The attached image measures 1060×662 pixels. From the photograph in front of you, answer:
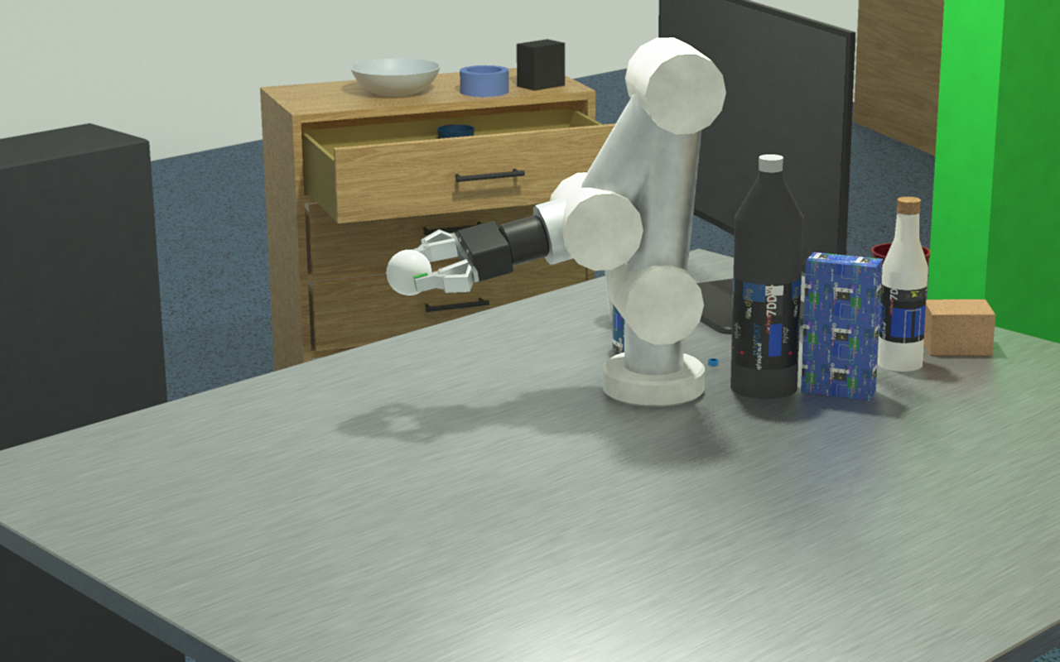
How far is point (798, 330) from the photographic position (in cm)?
258.3

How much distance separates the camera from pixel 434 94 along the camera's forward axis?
4215mm

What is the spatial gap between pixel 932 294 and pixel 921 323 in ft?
4.376

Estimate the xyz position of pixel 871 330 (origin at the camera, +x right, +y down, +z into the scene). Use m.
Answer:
(0.437, -0.001, 2.543)

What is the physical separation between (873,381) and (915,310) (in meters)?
0.136

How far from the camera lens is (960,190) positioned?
3865mm

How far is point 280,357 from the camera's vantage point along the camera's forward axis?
14.524 feet

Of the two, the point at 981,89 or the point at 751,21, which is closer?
the point at 751,21

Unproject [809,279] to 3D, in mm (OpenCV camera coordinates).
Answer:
(359, -66, 2554)

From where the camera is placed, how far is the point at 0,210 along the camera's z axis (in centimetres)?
315.0

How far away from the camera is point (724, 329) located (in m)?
2.835

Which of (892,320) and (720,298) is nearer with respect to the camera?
(892,320)

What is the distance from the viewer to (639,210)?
2.518 metres

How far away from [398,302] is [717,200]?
1375 millimetres

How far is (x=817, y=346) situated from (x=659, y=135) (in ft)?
1.157

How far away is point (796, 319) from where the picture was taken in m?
2.568

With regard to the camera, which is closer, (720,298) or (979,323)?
(979,323)
